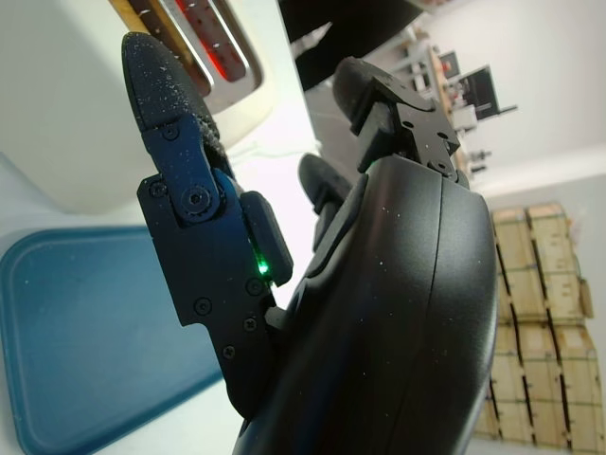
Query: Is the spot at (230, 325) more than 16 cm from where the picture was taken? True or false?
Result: False.
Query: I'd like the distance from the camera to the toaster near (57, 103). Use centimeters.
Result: 17.9
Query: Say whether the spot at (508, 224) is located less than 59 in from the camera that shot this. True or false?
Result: False.
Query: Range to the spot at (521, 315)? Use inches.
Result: 132.2
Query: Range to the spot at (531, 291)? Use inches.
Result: 128.9
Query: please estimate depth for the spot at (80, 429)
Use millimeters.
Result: 218
